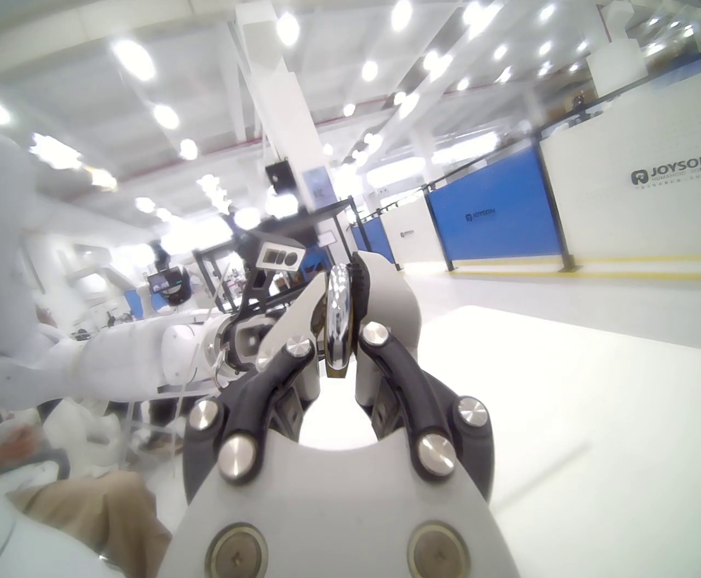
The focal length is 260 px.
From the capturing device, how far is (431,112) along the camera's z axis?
15.501 feet

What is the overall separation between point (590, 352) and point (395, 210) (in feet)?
13.037

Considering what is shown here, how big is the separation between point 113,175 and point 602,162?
554.0 cm

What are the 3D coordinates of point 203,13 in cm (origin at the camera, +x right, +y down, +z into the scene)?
(-113.3, -213.2, 194.0)

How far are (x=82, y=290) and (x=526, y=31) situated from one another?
7330 mm

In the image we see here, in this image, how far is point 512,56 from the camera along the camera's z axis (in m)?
3.733

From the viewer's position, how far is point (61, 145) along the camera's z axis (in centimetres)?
271.2

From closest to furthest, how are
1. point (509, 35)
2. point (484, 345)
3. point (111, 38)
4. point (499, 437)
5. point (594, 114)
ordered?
point (499, 437)
point (484, 345)
point (594, 114)
point (111, 38)
point (509, 35)

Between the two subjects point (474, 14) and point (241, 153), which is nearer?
point (474, 14)

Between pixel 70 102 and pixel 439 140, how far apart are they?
535.6 cm

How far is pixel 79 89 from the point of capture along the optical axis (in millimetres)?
2219

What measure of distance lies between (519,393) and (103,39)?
342.5 cm

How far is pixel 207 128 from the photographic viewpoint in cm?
359.0

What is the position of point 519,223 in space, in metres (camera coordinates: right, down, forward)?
(1.642, -0.533, 2.420)

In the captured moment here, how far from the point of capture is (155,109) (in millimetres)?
2883

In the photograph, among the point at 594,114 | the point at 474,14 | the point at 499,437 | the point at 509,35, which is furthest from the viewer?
the point at 509,35

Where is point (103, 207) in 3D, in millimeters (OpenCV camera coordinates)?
(-4014, -1198, 4183)

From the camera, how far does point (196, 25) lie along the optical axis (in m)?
2.143

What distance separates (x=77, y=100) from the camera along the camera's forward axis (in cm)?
232.6

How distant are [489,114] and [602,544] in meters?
6.095

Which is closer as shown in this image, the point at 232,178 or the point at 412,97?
the point at 412,97

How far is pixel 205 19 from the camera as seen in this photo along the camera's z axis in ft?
6.554
